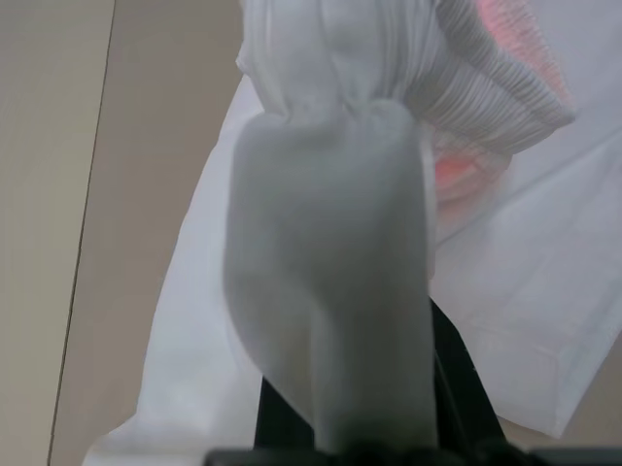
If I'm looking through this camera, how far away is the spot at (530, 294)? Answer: 17.8 centimetres.
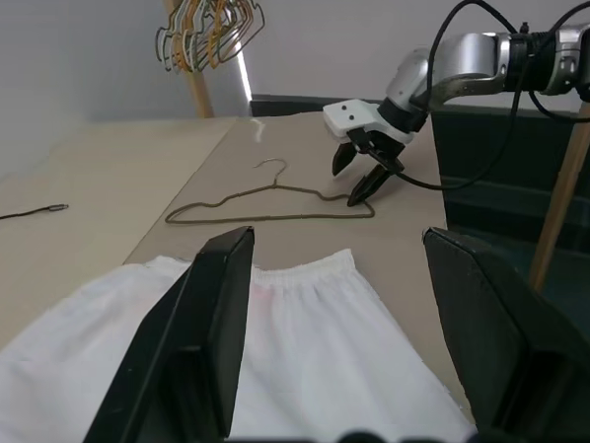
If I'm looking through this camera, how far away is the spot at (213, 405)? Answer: 7.0 centimetres.
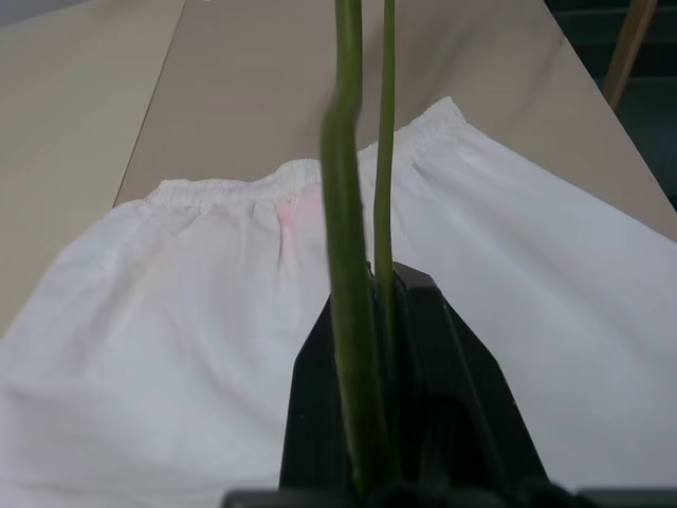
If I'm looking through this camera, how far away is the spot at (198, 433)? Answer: 21.8 centimetres.
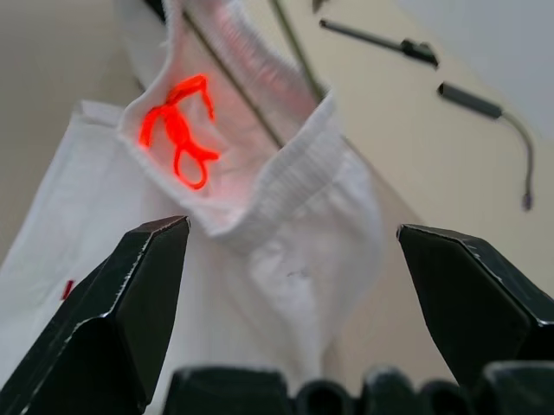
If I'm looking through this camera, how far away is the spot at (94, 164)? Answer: 29.2 centimetres.
